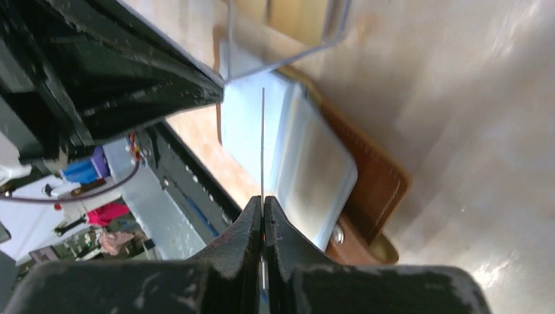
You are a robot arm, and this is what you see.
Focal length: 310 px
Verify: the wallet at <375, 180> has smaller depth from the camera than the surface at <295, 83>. yes
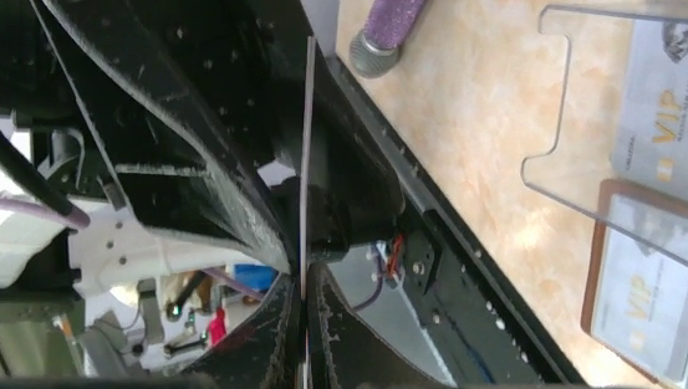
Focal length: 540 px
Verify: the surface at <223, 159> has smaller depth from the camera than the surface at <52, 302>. yes
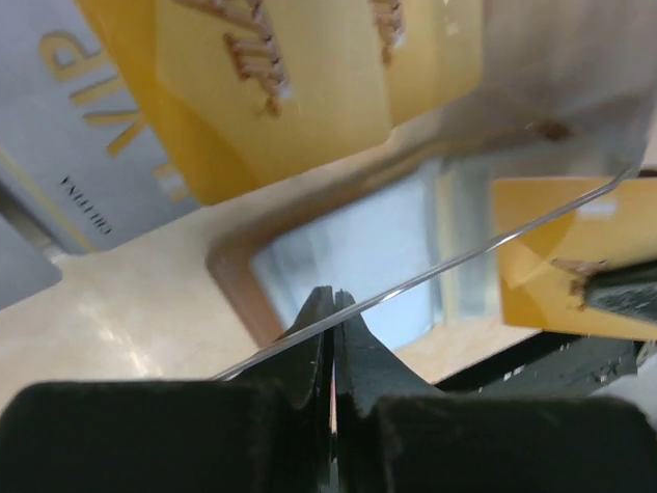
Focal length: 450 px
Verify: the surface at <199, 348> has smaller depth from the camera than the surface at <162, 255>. no
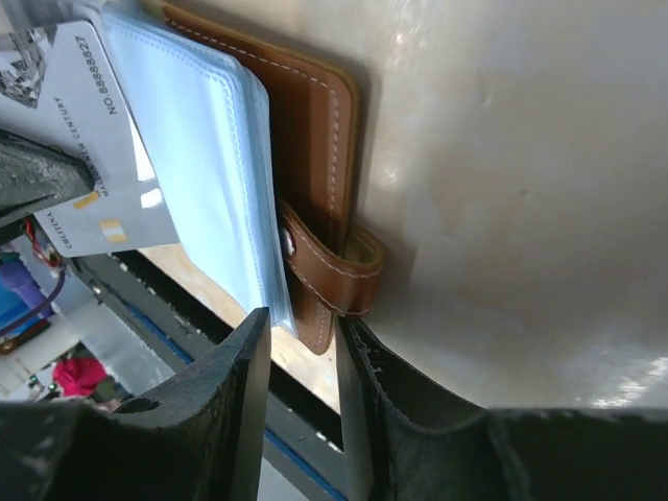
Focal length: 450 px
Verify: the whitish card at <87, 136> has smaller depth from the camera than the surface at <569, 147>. no
